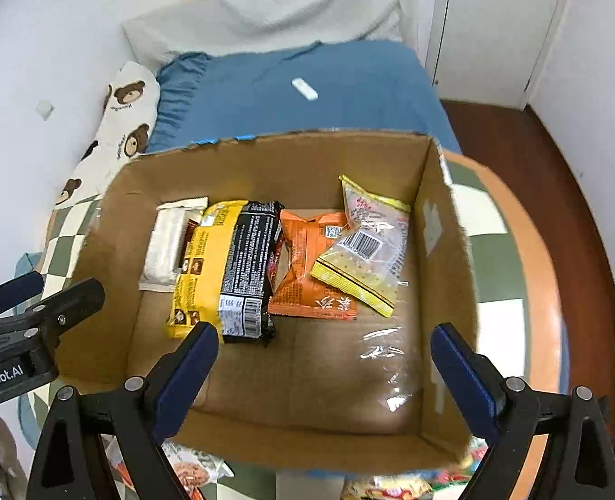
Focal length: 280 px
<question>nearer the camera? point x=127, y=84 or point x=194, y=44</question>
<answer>Point x=127, y=84, it seems.</answer>
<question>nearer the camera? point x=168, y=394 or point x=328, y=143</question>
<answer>Point x=168, y=394, it seems.</answer>
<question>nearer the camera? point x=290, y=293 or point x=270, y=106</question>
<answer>Point x=290, y=293, it seems.</answer>
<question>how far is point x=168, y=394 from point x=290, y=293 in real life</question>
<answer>The distance is about 192 millimetres.</answer>
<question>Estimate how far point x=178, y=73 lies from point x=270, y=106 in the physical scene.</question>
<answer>My estimate is 739 millimetres.</answer>
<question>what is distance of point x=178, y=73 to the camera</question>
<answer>It's about 1202 millimetres away.</answer>
